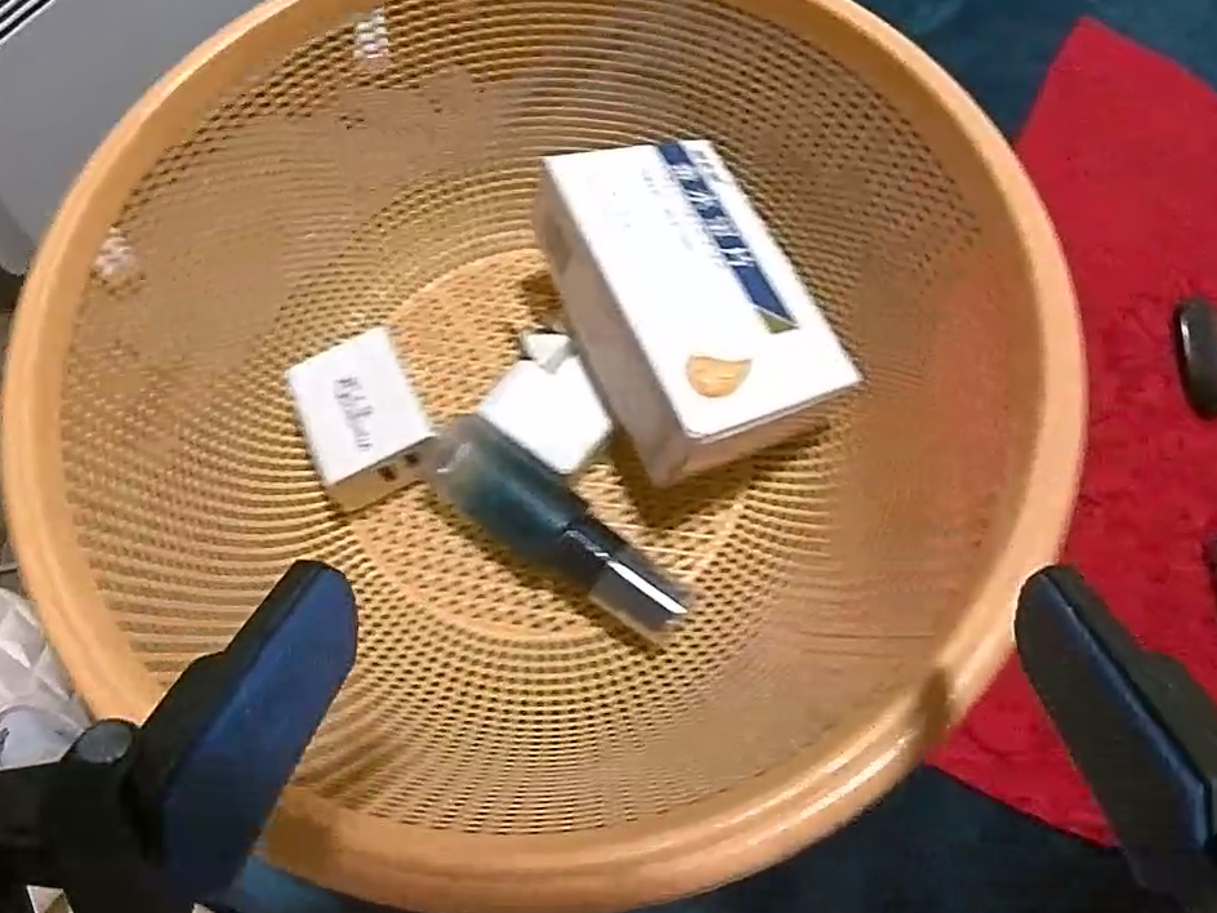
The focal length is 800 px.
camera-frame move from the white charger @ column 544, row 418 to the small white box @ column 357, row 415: 5.6 centimeters to the left, 0.1 centimeters up and 1.5 centimeters back
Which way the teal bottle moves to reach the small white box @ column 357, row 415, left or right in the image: left.
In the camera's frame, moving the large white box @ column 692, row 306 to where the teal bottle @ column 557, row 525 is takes 3.8 centimeters to the left, 6.2 centimeters down and 0.4 centimeters back.
